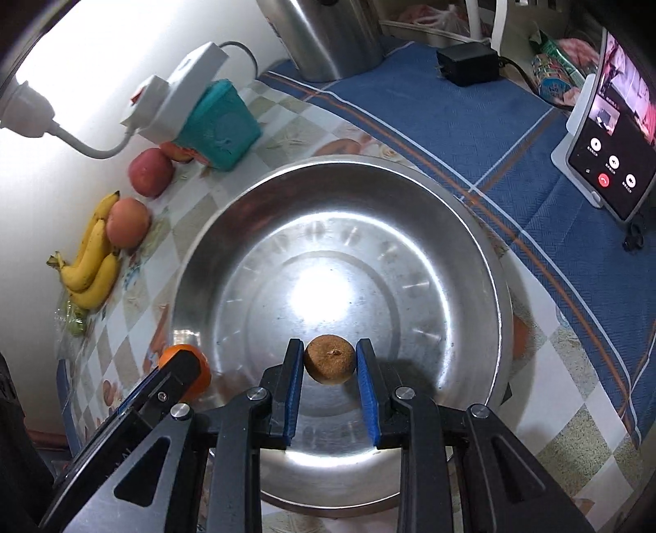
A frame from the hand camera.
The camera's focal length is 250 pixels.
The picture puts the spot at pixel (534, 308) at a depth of 115 millimeters.
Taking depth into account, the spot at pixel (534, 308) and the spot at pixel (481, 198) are 83 millimeters apart.
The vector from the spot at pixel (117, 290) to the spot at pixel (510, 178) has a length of 473 millimeters.
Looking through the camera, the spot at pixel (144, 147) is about 284 millimeters away.
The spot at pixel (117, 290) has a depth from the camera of 275 millimeters.
